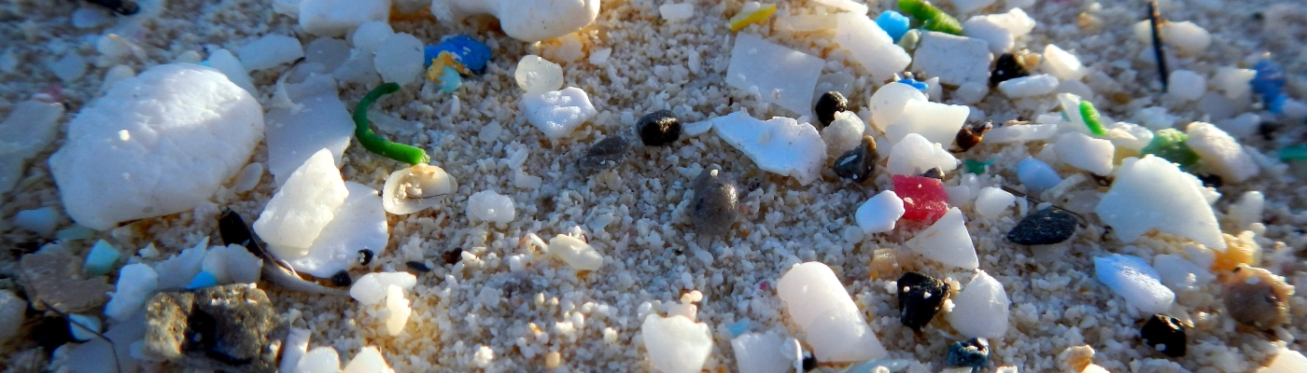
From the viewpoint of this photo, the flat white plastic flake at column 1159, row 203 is 6.6 cm away.
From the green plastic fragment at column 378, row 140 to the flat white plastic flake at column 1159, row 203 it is 6.1 cm.
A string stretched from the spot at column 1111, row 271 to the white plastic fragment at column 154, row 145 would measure 7.2 cm.
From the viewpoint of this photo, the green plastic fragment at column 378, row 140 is 6.9 cm away.
